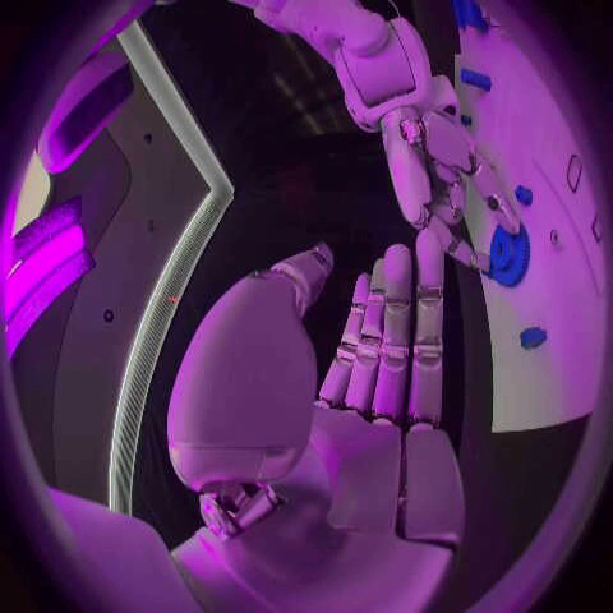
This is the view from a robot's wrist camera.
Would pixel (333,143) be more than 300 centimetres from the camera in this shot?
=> no
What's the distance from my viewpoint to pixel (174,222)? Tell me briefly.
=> About 111.0 centimetres from the camera.
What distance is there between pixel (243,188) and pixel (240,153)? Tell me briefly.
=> Around 28.3 centimetres.
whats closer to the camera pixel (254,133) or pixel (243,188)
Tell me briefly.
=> Should be pixel (254,133).
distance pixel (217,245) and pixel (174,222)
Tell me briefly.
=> Straight line: 44.4 centimetres.
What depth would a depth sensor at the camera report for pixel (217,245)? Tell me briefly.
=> Estimated at 125.2 centimetres.
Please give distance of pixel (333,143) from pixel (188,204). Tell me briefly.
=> About 130.1 centimetres, straight-line.
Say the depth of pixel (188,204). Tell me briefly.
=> 117.2 centimetres, roughly.
